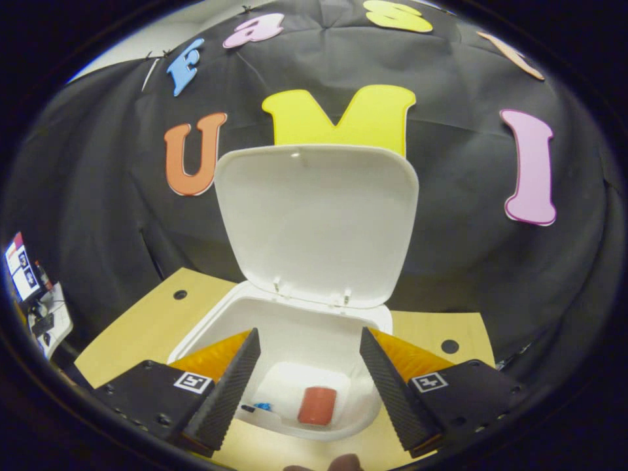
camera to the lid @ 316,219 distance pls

Approximately 0.183 meters.

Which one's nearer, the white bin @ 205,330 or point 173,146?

The white bin @ 205,330.

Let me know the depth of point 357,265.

Approximately 0.198 meters.

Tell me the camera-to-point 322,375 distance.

Approximately 0.320 meters.

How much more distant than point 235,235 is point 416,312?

Approximately 0.296 meters.

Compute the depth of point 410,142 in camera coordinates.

Approximately 0.352 meters.

